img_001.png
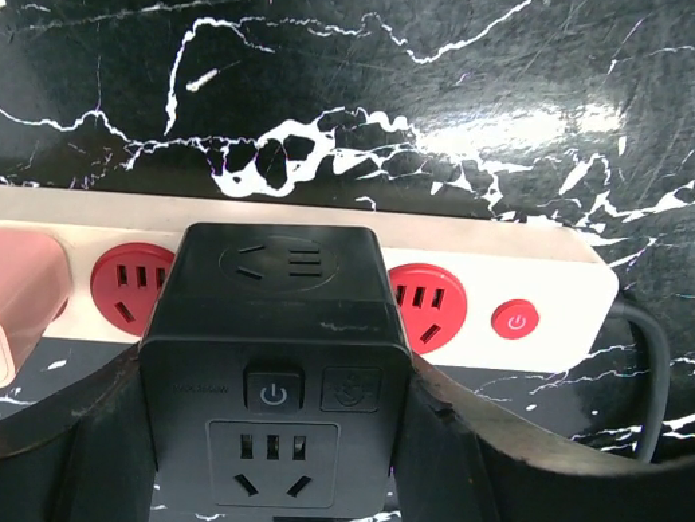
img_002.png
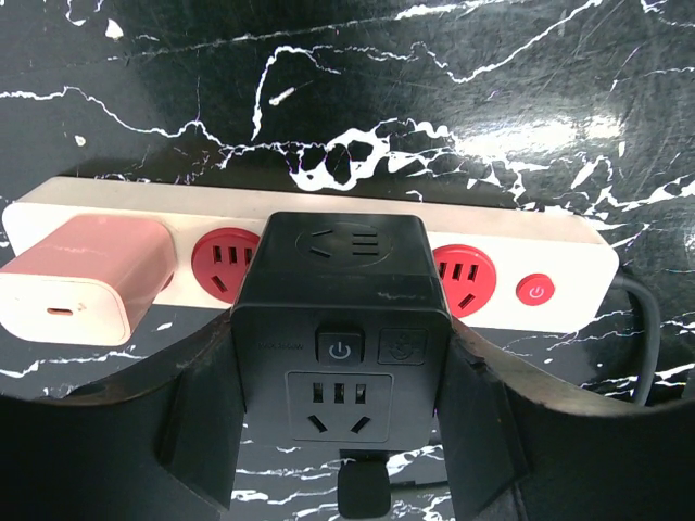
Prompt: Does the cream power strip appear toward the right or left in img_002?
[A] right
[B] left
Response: [A] right

